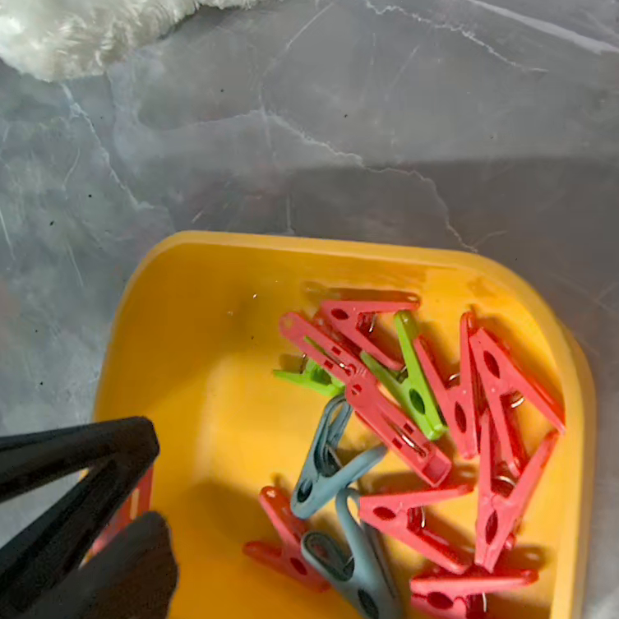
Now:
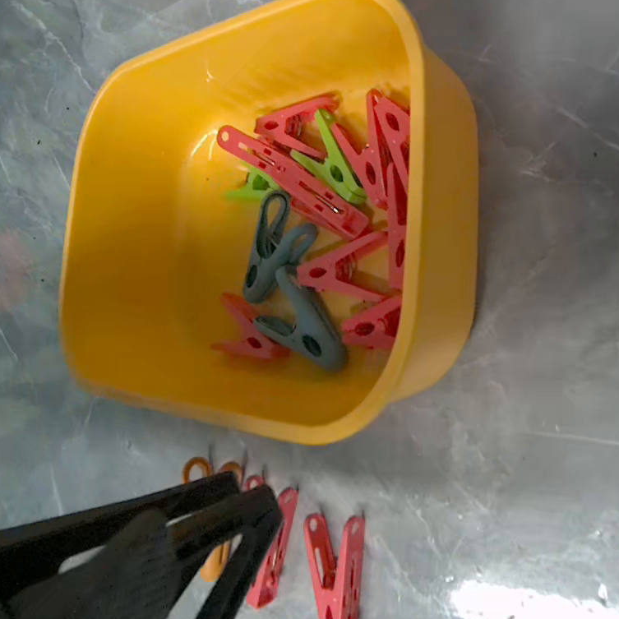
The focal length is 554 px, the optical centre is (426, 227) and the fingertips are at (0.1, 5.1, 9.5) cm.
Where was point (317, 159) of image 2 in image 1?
[393, 374]
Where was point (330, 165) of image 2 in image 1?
[410, 388]
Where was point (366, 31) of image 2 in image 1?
[480, 275]
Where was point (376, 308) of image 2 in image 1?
[458, 582]
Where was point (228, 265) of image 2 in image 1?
[270, 451]
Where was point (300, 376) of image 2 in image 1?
out of view
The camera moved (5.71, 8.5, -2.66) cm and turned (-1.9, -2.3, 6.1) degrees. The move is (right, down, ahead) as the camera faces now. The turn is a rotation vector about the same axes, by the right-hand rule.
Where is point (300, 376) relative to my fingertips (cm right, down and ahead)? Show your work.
In image 1: out of view, so can't triangulate
Estimated depth ~ 26.9 cm
Right of the camera ~ -6.2 cm
Down from the camera ~ 6.8 cm
Offset = (right, down, depth) - fingertips = (-6.2, 6.8, 26.9) - (0.1, 5.1, 9.5) = (-6.3, 1.7, 17.4) cm
Is that point where the fingertips would close? no
